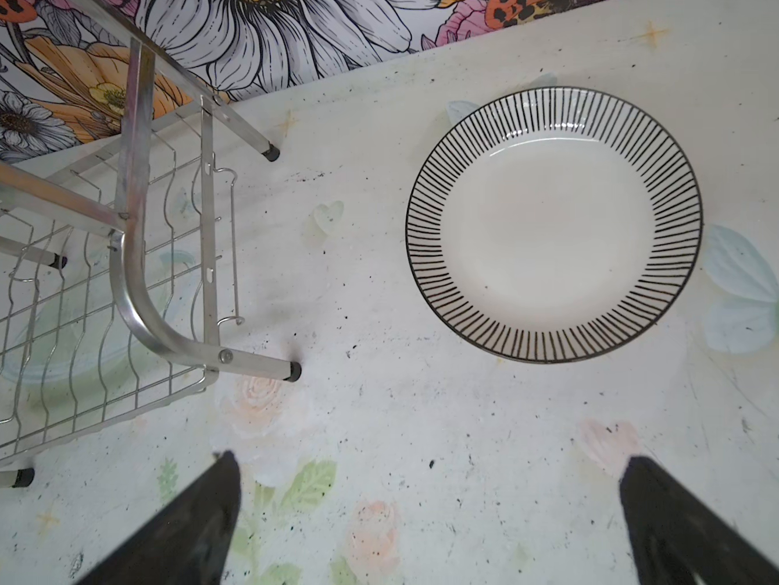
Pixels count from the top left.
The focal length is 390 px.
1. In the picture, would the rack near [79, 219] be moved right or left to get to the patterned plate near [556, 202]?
Right
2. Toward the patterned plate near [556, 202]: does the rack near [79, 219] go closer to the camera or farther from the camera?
Farther
